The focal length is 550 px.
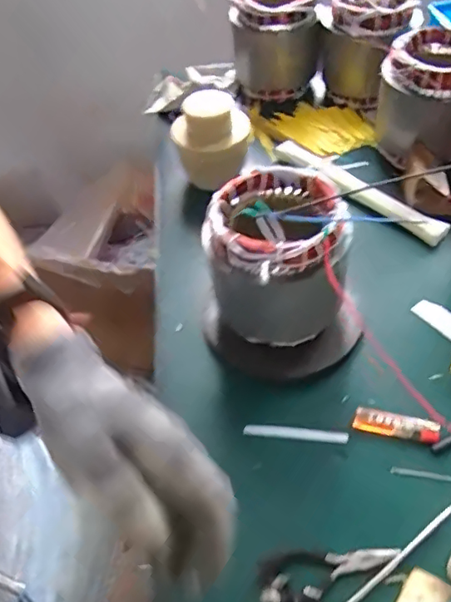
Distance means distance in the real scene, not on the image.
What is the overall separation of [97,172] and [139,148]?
19.8 centimetres

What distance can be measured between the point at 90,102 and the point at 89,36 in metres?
0.210

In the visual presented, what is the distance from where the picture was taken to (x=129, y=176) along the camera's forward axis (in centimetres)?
183.7

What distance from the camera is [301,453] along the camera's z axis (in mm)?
696

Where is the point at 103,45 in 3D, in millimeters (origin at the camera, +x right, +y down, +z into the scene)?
(-404, -848, 1841)

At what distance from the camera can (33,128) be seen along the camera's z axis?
1.998 meters

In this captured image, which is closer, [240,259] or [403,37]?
[240,259]

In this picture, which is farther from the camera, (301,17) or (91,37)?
(91,37)

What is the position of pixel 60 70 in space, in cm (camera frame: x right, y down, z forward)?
(-57.5, -80.4, 193.4)

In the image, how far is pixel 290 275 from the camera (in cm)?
54.7

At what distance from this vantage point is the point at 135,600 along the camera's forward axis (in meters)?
1.120

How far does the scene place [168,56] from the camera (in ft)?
5.667

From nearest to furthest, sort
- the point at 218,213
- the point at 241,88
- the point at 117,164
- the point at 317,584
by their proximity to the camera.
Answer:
1. the point at 317,584
2. the point at 218,213
3. the point at 241,88
4. the point at 117,164

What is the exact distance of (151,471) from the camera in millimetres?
278

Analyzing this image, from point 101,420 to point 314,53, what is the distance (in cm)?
81.4

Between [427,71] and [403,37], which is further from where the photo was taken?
[403,37]

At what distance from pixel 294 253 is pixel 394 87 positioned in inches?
15.07

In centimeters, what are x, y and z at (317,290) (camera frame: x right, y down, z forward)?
(11.0, -1.2, 64.9)

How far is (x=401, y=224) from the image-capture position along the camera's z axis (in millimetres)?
753

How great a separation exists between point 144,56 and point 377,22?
1131 mm

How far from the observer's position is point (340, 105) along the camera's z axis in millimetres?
942

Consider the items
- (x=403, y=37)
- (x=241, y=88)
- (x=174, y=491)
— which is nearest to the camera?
(x=174, y=491)

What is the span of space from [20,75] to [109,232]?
858 mm
